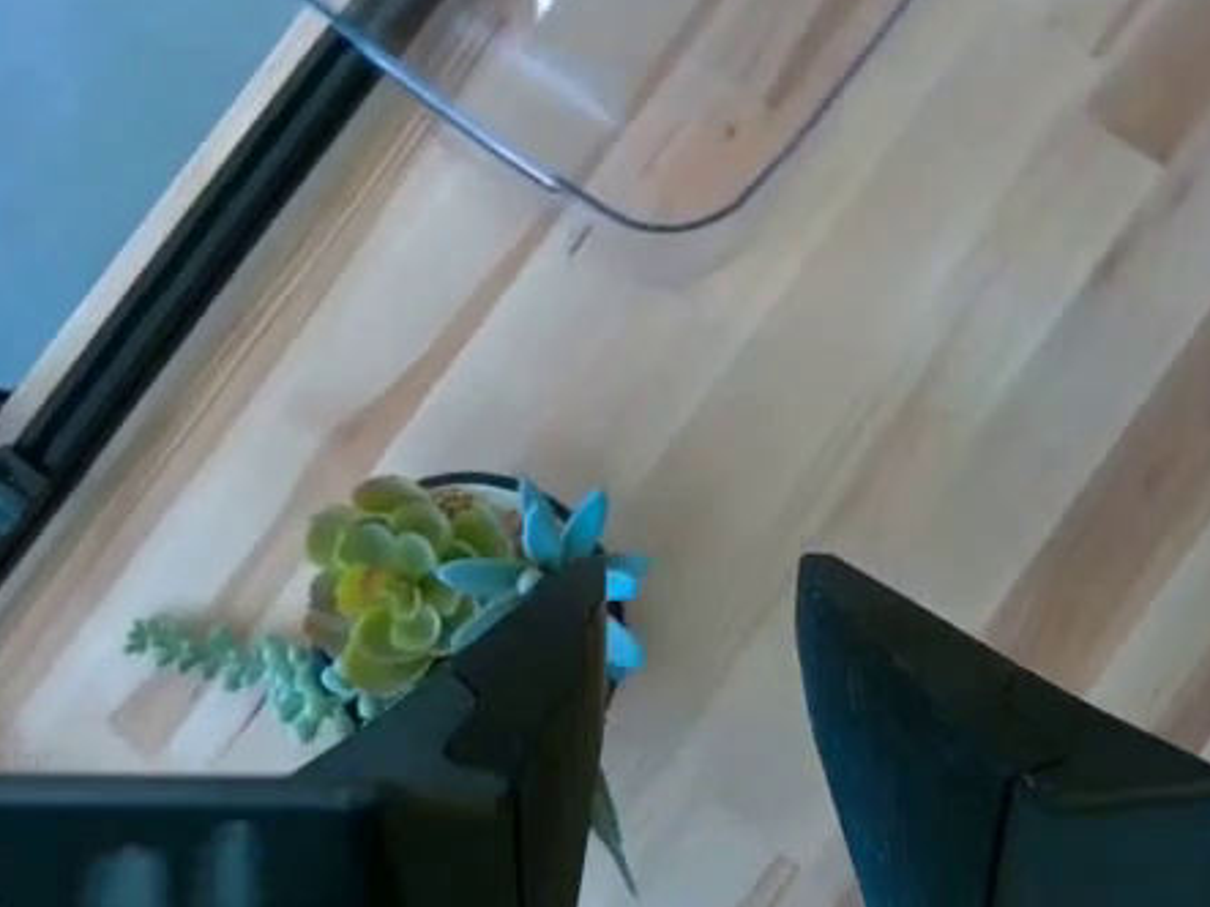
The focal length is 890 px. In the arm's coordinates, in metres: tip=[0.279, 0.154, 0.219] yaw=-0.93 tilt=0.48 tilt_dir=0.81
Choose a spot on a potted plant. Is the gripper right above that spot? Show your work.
Potted plant: at (435, 550)
Going straight down, the gripper lands at: (714, 572)
Gap right in the picture ≈ -0.083 m
Gap up in the picture ≈ 0.008 m
Picture right, in the arm's axes = (cos(yaw), sin(yaw)) = (cos(-0.93), sin(-0.93)) = (0.598, -0.802)
Picture up, in the arm's axes = (-sin(yaw), cos(yaw)) = (0.802, 0.598)
Move = gap right × picture right + gap up × picture up = -0.083 × (0.598, -0.802) + 0.008 × (0.802, 0.598) = (-0.043, 0.071) m
Goal = tip + move = (0.279, 0.154) + (-0.043, 0.071) = (0.236, 0.225) m
Length of the move = √((-0.043)² + 0.071²) = 0.083 m
Lined up (within 0.02 m)? 0.083 ≥ 0.02, so no
